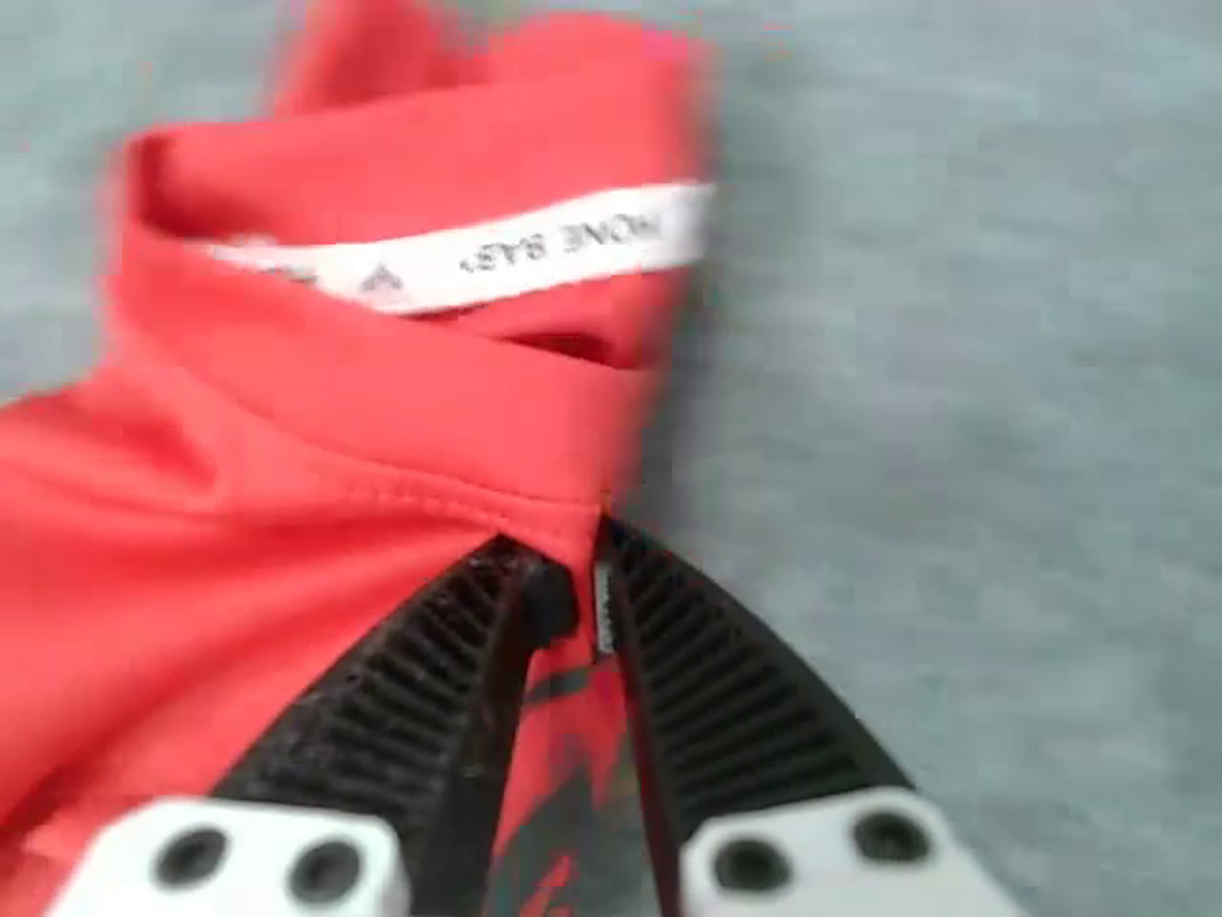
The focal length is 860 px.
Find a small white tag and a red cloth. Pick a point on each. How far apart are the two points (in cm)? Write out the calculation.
Small white tag: pixel (625, 230), depth: about 13.9 cm
Red cloth: pixel (277, 453), depth: about 14.3 cm
Difference across the image: about 6.7 cm
Depth difference = 14.3 - 13.9 = 0.4 cm
Straight-line distance = sqrt(difference across the image^2 + depth difference^2) = sqrt(6.7^2 + 0.4^2) = 6.7 cm
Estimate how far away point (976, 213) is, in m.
0.146
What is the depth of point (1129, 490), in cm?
15.4
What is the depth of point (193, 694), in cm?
15.3
